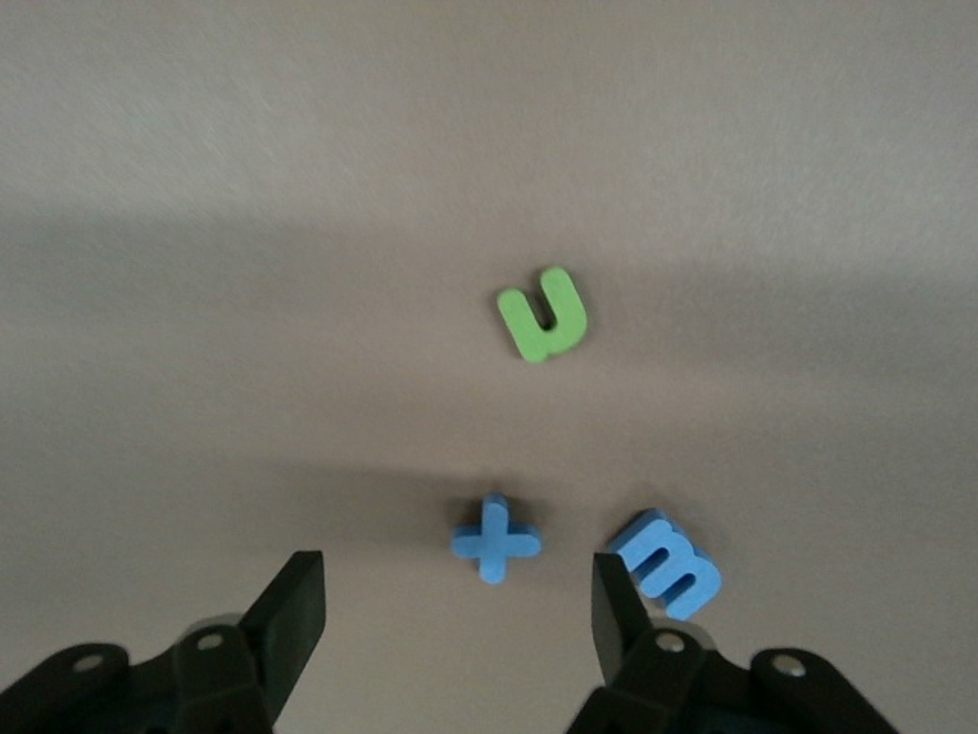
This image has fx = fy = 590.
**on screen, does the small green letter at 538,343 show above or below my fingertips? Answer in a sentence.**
In the shot, the small green letter at 538,343 is above the fingertips.

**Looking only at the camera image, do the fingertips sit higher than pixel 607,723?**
Yes.

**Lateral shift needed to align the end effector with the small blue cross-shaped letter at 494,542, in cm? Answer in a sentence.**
The side-to-side move that centers the gripper on the small blue cross-shaped letter at 494,542 is 1.0cm to the right.

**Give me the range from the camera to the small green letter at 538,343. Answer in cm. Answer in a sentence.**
The distance from the camera to the small green letter at 538,343 is 18.0cm.

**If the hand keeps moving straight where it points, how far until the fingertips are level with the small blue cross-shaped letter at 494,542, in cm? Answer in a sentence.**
The forward offset of the small blue cross-shaped letter at 494,542 from the gripper's fingertips along the gripper's pointing direction is 3.2cm.

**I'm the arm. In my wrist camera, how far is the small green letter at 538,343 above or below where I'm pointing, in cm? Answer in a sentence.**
Measured in the wrist cam image, the small green letter at 538,343's vertical distance from the end effector's aim line is 7.0cm up.

